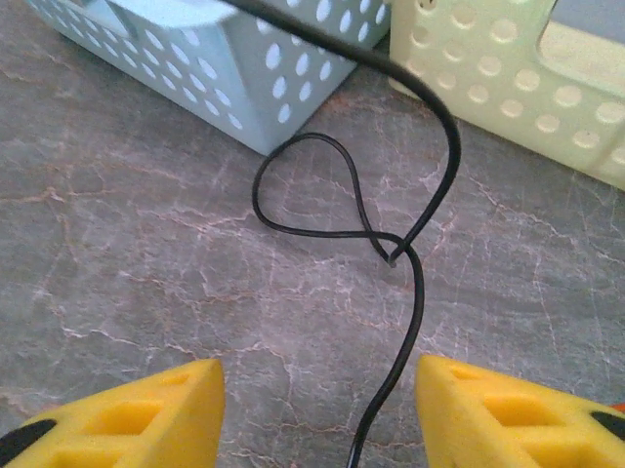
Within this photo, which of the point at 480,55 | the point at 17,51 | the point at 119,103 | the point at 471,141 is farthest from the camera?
the point at 17,51

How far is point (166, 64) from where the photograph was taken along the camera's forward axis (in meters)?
0.16

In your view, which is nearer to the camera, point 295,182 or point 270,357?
point 270,357

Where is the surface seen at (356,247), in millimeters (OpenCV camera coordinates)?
(17, 7, 162)

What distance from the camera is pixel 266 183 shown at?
18.0 centimetres

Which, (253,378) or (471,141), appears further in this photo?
(471,141)

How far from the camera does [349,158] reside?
0.18 metres

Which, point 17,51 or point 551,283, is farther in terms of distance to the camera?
point 17,51

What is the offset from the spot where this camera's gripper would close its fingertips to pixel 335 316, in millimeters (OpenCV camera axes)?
(7, -1, 58)

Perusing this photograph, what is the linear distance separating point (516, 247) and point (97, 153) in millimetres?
206

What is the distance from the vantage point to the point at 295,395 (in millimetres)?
141

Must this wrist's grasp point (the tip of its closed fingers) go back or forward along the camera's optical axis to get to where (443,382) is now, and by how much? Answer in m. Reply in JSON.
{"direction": "back", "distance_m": 0.019}

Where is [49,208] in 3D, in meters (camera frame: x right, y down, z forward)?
(-0.132, -0.011, 0.187)

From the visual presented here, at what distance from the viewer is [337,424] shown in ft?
0.45

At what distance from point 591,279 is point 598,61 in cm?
11.1

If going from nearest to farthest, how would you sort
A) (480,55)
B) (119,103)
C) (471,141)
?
(480,55) < (471,141) < (119,103)

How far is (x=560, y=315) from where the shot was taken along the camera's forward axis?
0.14m

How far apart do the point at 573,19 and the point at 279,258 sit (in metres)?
0.13

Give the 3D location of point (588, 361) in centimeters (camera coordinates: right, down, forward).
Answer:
(9.8, 4.7, 13.6)

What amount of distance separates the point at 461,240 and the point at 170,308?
125mm

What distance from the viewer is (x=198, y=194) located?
0.18 metres

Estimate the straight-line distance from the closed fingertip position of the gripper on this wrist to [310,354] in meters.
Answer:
0.06

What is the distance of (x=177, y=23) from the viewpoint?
10.5cm

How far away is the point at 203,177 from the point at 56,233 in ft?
0.24

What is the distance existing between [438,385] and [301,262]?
0.09m

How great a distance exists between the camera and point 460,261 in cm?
15.5

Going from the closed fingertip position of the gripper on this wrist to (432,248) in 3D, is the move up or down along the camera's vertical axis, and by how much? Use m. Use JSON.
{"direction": "up", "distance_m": 0.028}
